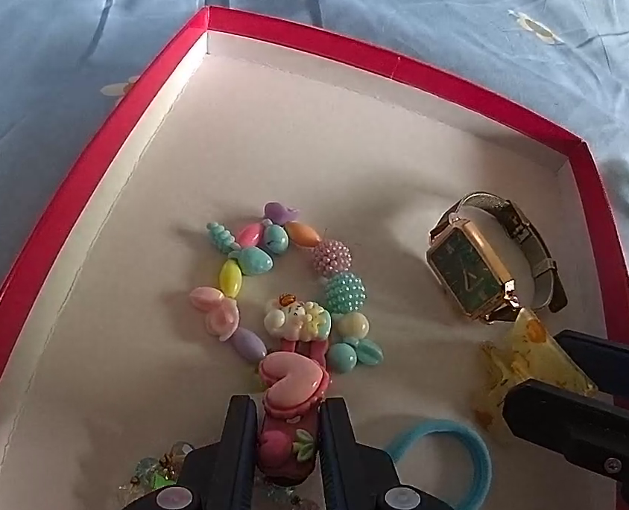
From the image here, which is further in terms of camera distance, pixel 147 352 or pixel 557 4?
pixel 557 4

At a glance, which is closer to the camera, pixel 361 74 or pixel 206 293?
pixel 206 293

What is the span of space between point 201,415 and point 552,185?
21.2 centimetres

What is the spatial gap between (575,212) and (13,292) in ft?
0.81

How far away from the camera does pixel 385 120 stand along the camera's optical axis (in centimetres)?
22.2

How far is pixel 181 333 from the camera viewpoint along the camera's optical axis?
14.0 centimetres

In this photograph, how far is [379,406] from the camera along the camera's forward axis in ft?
0.47

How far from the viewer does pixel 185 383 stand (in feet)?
0.43

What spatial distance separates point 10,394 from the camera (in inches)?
4.27

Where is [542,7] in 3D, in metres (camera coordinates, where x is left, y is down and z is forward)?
(-0.217, -0.238, 0.351)

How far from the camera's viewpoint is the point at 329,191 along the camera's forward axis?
0.614 feet

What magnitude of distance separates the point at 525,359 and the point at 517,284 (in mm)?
53

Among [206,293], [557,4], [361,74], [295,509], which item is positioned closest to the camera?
[295,509]

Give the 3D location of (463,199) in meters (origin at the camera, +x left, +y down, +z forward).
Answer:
(-0.062, -0.024, 0.185)

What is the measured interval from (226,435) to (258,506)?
0.115ft

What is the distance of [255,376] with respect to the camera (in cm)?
13.7

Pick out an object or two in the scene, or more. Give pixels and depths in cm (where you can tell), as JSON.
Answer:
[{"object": "pastel bead bracelet", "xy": [285, 283]}, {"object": "pink hair clip", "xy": [293, 394], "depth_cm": 12.2}, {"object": "red box", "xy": [24, 268], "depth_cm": 11.2}, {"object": "blue hair tie", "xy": [449, 461]}, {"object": "gold watch", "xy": [479, 268], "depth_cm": 16.2}]

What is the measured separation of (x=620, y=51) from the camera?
0.36 m
